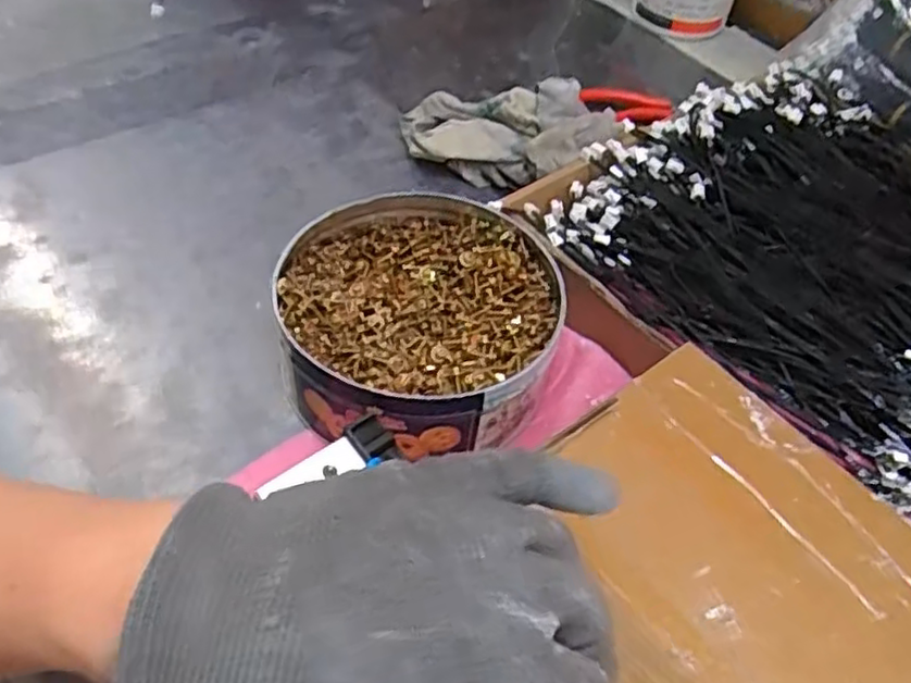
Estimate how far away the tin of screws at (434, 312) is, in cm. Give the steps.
Opposite edges: (273, 310), (567, 310)
Actual span ≈ 16.1 cm
Span in the image = 567 - 273 = 294 px
Focal length ≈ 750 px
Distance from the camera = focal length × actual span / span in the image = 750 × 16.1 / 294 = 41.1 cm
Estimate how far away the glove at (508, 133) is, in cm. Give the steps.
Opposite edges: (407, 150), (619, 123)
Actual span ≈ 15.1 cm
Span in the image = √((619 - 407)² + (150 - 123)²) = 214 px
Distance from the camera = focal length × actual span / span in the image = 750 × 15.1 / 214 = 52.9 cm
